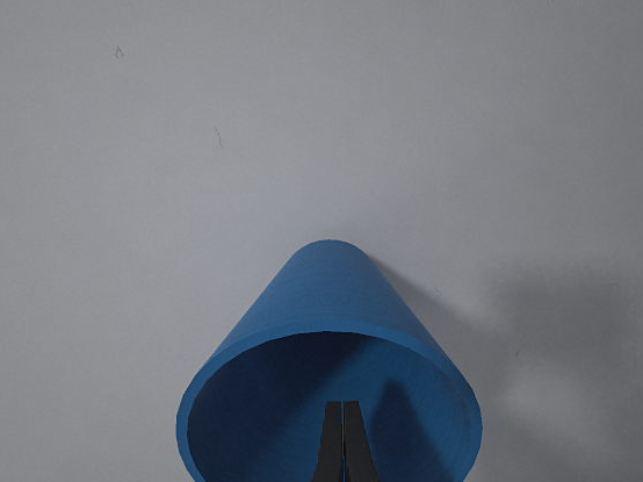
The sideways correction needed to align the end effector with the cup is two centimetres left.
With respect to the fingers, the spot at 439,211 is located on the right.
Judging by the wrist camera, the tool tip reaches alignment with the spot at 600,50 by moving up.
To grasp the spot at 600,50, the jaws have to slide right.
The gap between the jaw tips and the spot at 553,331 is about seventeen centimetres.
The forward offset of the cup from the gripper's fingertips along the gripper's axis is five centimetres.
